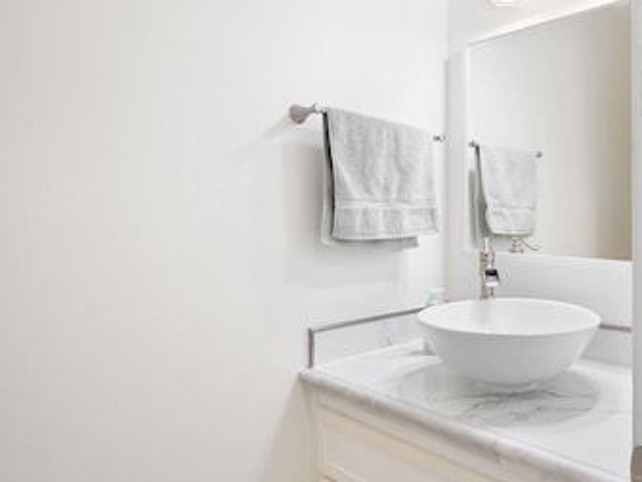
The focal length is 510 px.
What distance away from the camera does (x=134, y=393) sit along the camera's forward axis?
121 centimetres

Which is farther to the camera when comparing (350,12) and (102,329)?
(350,12)

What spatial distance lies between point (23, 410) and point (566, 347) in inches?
41.4

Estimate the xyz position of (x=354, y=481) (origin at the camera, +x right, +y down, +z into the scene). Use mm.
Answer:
(98, 589, 1290)

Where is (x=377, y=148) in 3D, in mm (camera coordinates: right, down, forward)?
(173, -267, 1449)

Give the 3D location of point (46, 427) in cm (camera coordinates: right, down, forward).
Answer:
(-50, 35, 113)

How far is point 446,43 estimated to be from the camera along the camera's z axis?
68.5 inches

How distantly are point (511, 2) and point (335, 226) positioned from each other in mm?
912

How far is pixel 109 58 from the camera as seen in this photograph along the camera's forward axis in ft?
3.79

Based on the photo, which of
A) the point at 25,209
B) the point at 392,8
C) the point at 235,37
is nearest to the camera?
the point at 25,209

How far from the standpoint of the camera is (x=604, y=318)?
129 centimetres

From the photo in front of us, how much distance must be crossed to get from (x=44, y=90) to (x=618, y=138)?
4.37ft

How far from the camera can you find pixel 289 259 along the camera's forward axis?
55.2 inches

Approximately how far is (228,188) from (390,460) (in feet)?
2.43

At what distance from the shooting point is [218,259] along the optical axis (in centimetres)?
129

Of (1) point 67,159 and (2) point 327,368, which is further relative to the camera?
(2) point 327,368

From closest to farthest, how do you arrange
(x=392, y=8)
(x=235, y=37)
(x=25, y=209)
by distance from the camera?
(x=25, y=209)
(x=235, y=37)
(x=392, y=8)

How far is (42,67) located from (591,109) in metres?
1.32

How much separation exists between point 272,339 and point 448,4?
129 cm

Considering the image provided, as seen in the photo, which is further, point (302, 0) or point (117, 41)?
point (302, 0)

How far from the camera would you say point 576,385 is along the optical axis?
3.69ft

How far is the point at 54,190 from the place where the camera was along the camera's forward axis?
1117 millimetres

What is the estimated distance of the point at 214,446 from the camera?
4.24 ft
